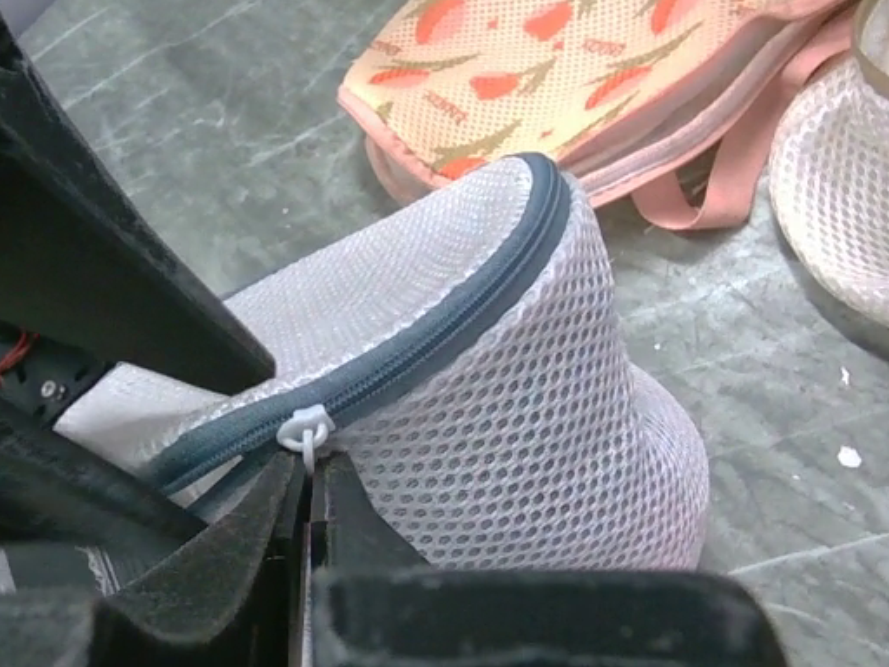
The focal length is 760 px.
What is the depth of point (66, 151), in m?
0.129
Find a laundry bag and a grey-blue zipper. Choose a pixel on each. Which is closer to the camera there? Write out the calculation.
Laundry bag: pixel (589, 61), depth ≈ 33.8 cm
Grey-blue zipper: pixel (365, 384), depth ≈ 13.9 cm
Compare the depths: 13.9 < 33.8
Answer: grey-blue zipper
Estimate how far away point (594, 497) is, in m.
0.171
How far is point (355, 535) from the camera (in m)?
0.095
